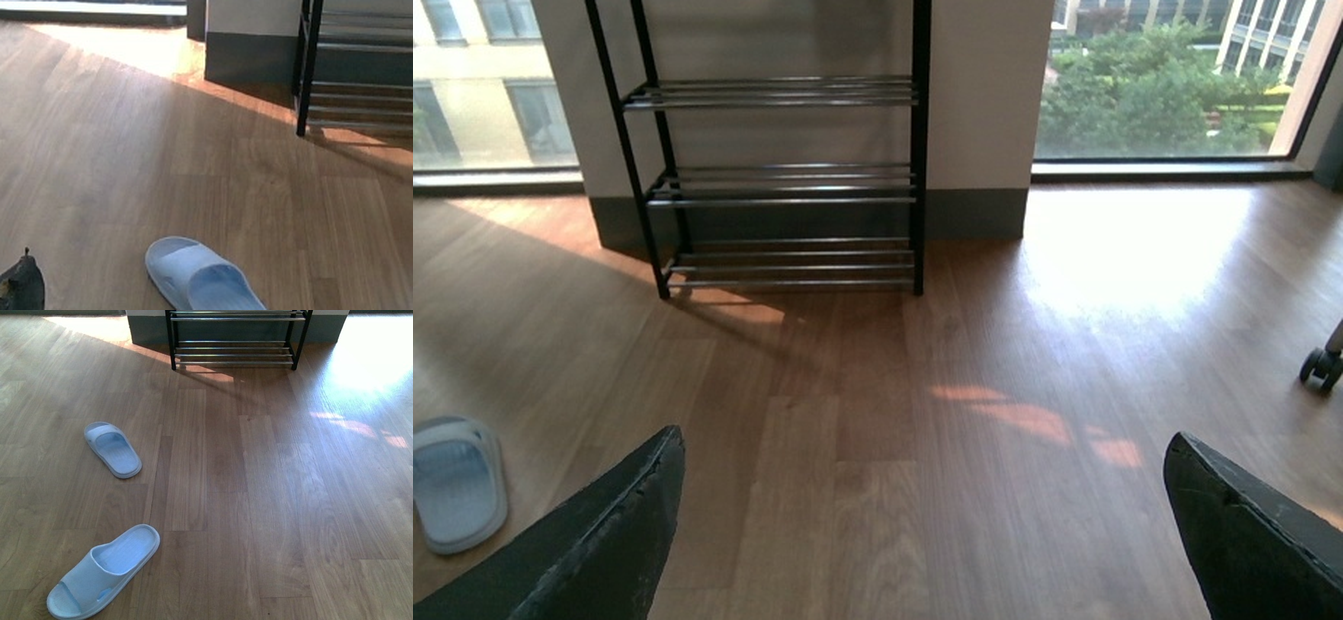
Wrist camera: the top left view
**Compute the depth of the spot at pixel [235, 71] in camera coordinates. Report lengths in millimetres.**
1320 millimetres

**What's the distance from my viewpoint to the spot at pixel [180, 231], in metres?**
0.854 metres

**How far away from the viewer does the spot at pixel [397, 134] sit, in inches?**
44.0 inches

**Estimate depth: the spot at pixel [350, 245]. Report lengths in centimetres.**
82.9 centimetres

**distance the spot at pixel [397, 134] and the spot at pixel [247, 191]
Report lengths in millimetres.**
374 millimetres

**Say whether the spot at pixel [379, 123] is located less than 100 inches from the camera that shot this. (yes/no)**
Yes

